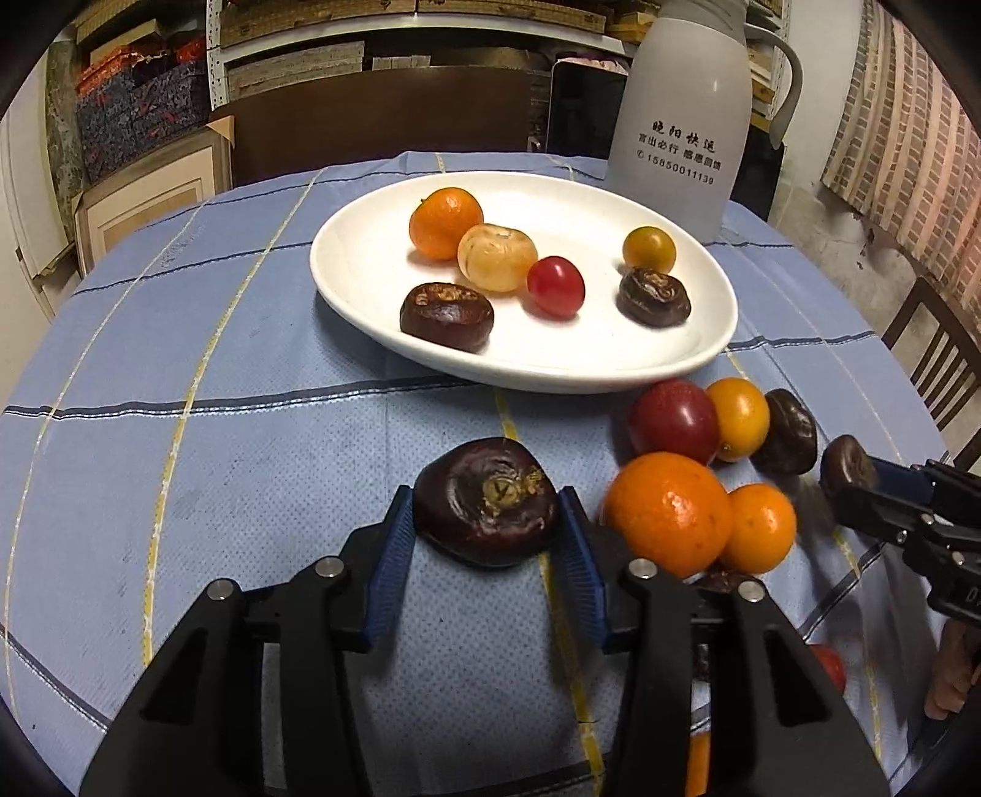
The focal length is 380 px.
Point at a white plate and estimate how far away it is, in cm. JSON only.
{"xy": [366, 264], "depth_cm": 20.9}
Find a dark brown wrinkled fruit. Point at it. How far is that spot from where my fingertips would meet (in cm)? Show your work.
Where the fingertips would meet: at (484, 502), depth ~ 13.1 cm
Dark brown wrinkled fruit: at (485, 502), depth ~ 10.9 cm
Forward = object depth - fingertip depth = 10.9 - 13.1 = -2.2 cm
Right of the fingertips ~ 0.0 cm
Down from the fingertips ~ -0.6 cm
Straight-line distance = sqrt(forward**2 + right**2 + down**2) = sqrt((-2.2)**2 + 0.0**2 + (-0.6)**2) = 2.3 cm
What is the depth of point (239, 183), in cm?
74.5
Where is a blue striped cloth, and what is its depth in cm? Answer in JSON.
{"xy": [195, 424], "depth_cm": 14.3}
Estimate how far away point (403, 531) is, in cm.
10.4
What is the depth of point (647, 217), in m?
0.258
